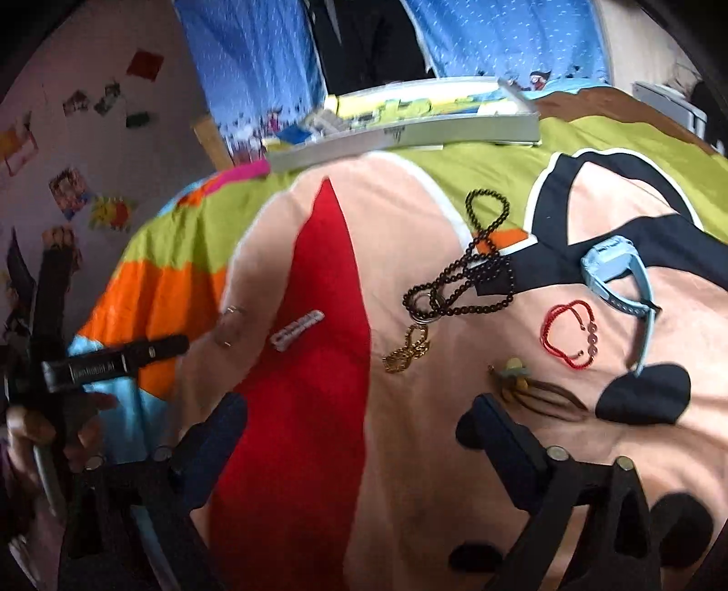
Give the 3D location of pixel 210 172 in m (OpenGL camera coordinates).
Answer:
(-1.357, 1.311, -2.032)

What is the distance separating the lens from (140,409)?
21.0cm

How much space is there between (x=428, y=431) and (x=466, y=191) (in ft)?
0.695

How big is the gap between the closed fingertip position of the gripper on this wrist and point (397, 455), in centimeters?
5.4

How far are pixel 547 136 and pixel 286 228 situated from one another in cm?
34.3

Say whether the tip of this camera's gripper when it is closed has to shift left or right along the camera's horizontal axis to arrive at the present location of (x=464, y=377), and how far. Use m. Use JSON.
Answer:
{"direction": "right", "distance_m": 0.068}

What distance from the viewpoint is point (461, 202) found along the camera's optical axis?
23.1cm

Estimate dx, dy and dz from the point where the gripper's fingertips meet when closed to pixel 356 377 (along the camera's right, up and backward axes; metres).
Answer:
(-0.003, -0.009, -0.077)

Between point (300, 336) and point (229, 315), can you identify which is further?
point (229, 315)

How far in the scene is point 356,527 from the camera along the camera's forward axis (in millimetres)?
122

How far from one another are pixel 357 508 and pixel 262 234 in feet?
0.967

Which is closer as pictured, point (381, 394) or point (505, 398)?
point (505, 398)

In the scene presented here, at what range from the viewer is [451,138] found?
0.249 meters

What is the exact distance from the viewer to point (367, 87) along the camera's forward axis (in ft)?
2.559

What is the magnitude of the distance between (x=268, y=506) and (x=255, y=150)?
1.396 meters

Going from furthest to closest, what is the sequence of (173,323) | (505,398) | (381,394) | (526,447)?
(173,323) → (381,394) → (505,398) → (526,447)

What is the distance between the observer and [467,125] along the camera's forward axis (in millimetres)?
227

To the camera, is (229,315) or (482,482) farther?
(229,315)

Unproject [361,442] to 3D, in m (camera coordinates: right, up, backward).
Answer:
(0.001, -0.077, -0.160)

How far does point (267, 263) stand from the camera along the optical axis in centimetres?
29.9

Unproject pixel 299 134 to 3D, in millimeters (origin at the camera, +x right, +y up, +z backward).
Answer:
(-99, 298, -381)

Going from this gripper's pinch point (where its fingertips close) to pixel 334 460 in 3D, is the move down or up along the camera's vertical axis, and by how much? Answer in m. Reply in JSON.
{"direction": "down", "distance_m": 0.052}

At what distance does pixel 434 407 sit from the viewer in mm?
166

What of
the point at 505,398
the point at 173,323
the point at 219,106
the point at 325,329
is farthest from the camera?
the point at 219,106

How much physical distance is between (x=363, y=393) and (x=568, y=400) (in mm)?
146

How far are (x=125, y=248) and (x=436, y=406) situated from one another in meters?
2.284

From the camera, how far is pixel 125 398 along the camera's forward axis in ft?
0.722
